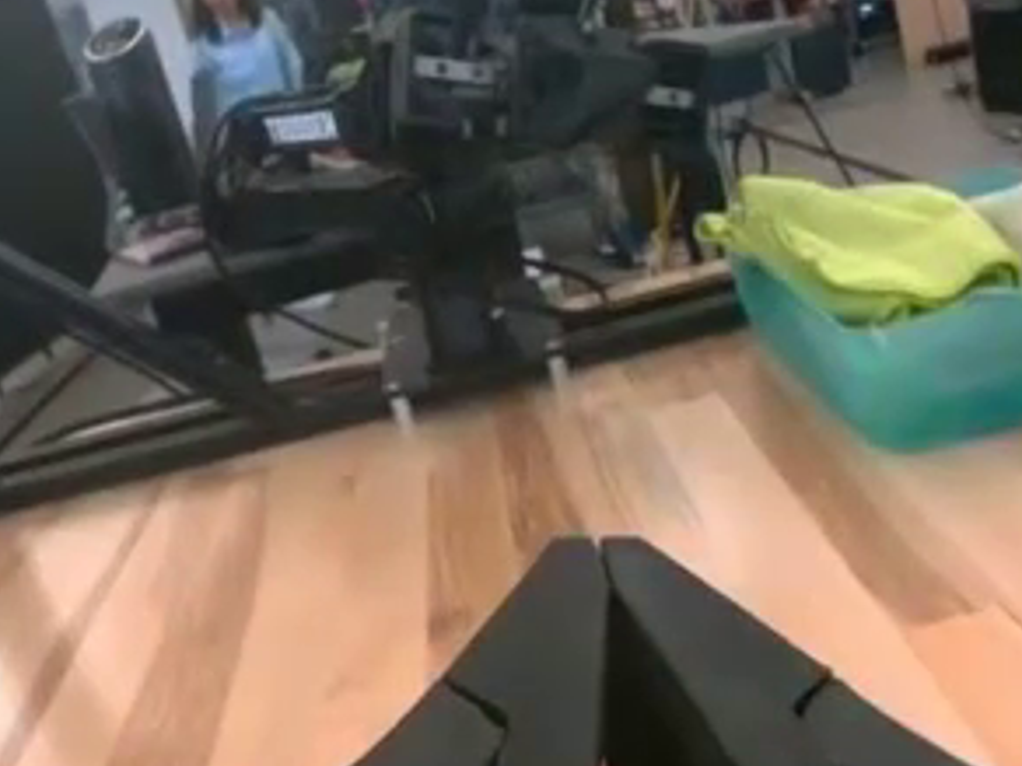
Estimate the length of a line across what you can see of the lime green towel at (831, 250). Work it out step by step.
True span ≈ 15.8 cm
Edge pixels: (725, 245), (1015, 259)
Apparent span = √((1015 - 725)² + (259 - 245)²) = 290 px
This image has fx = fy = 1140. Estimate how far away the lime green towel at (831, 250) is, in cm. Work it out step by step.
Distance from the camera = focal length · true span / apparent span = 1140 · 15.8 / 290 = 62.1 cm
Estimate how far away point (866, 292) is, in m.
0.59
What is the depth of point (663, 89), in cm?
63.2
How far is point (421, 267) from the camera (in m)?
0.74
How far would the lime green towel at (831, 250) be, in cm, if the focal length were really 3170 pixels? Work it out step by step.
Distance from the camera = focal length · true span / apparent span = 3170 · 15.8 / 290 = 172.7 cm
